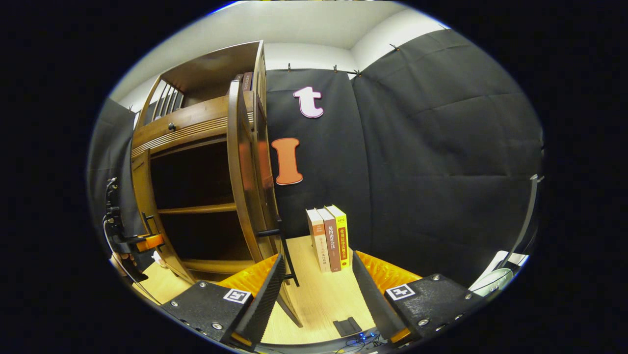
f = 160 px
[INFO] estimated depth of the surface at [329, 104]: 1.08 m
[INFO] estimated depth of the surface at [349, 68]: 1.21 m
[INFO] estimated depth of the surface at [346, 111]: 1.11 m
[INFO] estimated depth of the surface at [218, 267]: 0.44 m
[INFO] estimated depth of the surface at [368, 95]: 1.07 m
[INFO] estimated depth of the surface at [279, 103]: 0.96 m
